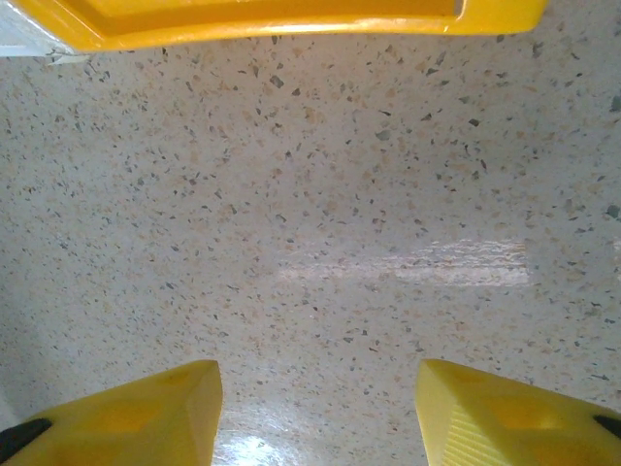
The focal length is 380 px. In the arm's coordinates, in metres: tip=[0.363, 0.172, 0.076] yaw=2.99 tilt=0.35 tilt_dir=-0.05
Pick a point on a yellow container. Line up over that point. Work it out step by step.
Yellow container: pixel (91, 24)
Going straight down, the gripper lands at: (373, 250)
Error right in the image: about -0.070 m
Error up in the image: about 0.078 m
Image right, in the arm's axes = (cos(yaw), sin(yaw)) = (cos(2.99), sin(2.99)) = (-0.989, 0.151)
Image up, in the arm's axes = (-sin(yaw), cos(yaw)) = (-0.151, -0.989)
Move = error right * image right + error up * image up = -0.070 * (-0.989, 0.151) + 0.078 * (-0.151, -0.989) = (0.057, -0.088) m
Target = tip + move = (0.363, 0.172) + (0.057, -0.088) = (0.420, 0.084) m
Distance to move = sqrt(0.057^2 + (-0.088)^2) = 0.105 m
Lined up to begin with (within 0.02 m)? 0.105 >= 0.02, so no
